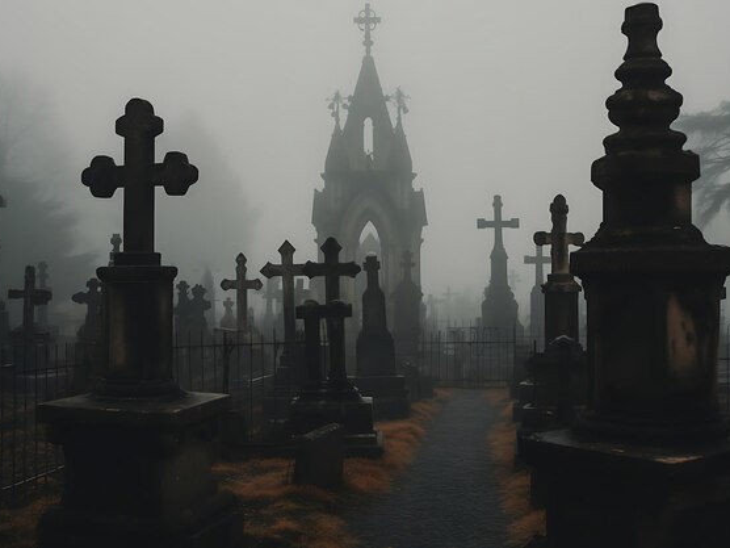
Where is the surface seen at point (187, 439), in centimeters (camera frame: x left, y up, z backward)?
(138, -128, -541)

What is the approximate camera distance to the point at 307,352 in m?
11.4

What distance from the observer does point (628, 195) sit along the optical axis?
3.58 m

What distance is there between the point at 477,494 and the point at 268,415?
6.08 meters

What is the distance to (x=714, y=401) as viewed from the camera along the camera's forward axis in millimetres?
3567

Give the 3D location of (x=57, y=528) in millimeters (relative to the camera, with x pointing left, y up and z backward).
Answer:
(2341, -1938, -5332)

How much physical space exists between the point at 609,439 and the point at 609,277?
0.82 m

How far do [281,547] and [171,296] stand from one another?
8.33 ft

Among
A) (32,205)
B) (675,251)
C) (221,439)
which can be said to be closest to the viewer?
(675,251)

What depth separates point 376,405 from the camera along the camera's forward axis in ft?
48.3

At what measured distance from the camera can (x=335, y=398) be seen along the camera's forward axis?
10990 millimetres

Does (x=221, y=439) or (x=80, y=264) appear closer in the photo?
(x=221, y=439)

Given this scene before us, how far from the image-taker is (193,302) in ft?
79.8

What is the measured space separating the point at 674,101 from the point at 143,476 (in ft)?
14.3

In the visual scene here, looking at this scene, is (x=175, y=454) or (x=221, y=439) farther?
(x=221, y=439)

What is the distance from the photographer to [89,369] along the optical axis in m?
14.6

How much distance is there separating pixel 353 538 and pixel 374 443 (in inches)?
137

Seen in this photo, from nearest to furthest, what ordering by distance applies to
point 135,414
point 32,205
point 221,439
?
point 135,414
point 221,439
point 32,205

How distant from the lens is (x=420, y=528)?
7.41 metres

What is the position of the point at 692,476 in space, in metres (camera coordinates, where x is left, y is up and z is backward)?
(-1.48, -0.92, -3.11)

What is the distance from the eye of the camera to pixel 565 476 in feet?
11.2

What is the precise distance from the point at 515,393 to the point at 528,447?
46.6 feet

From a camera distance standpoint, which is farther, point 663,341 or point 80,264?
point 80,264
